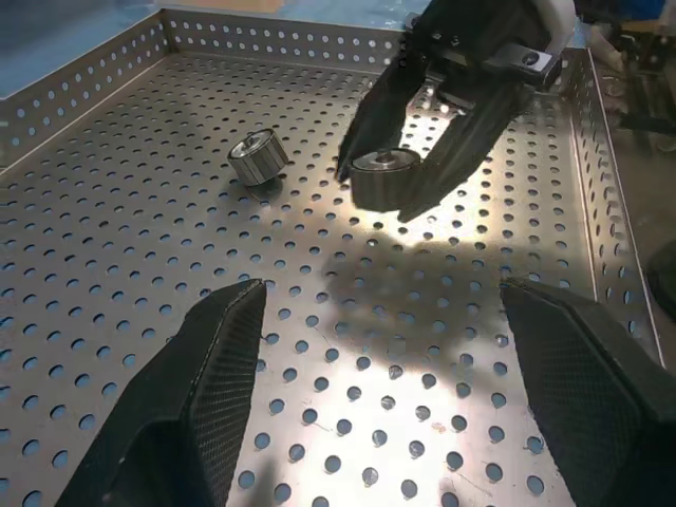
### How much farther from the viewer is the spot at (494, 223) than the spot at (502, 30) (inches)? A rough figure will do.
3 in

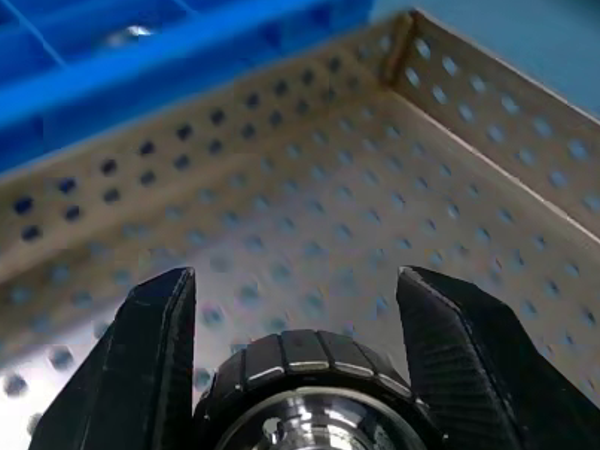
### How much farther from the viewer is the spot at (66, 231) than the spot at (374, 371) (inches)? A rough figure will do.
5 in

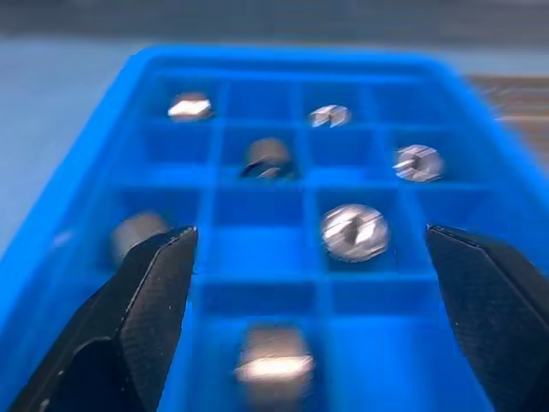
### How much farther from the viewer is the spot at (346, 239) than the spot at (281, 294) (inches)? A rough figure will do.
1 in

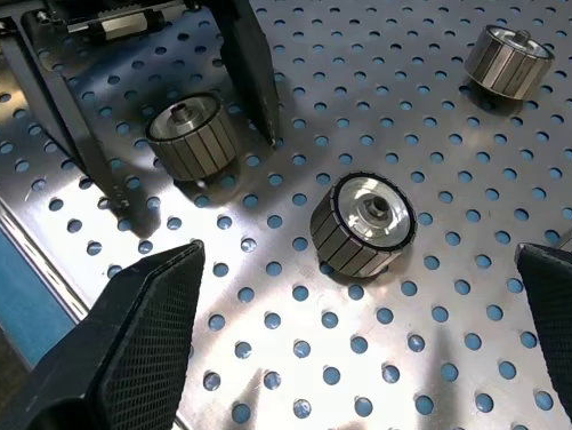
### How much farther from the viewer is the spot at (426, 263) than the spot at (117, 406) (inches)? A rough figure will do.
5 in

